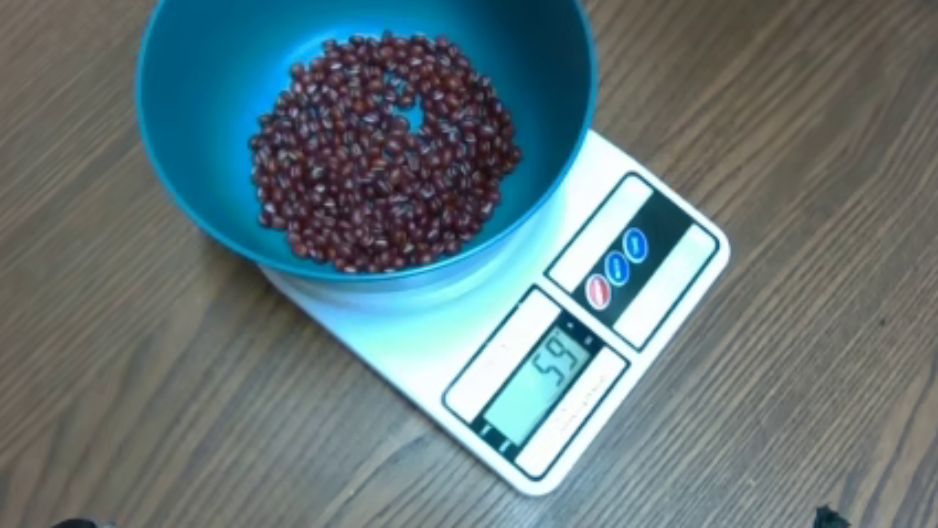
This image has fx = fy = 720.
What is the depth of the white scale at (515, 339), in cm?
33.5
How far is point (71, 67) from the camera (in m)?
0.379
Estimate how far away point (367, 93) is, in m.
0.320
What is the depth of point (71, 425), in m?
0.324
